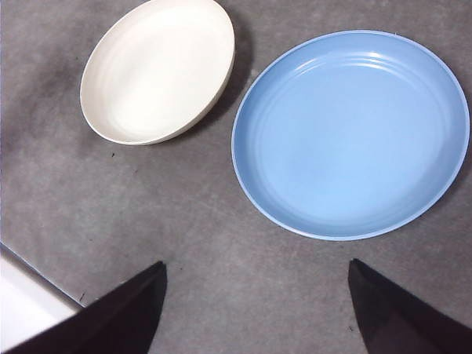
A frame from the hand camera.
Question: offset fingertips→the white plate near (156, 71), gripper frame, all three axes
Give it in centimetres. Use signs: + is right and down and forward.
Answer: (-12.2, -4.8, +34.8)

Question: How far is the blue plate near (352, 133) beyond where the jaws currently end, along the gripper axis, in centimetres?
Answer: 21.7

Question: Tell me which way, left or right, the TCP should go for the blue plate near (352, 133).
Answer: right

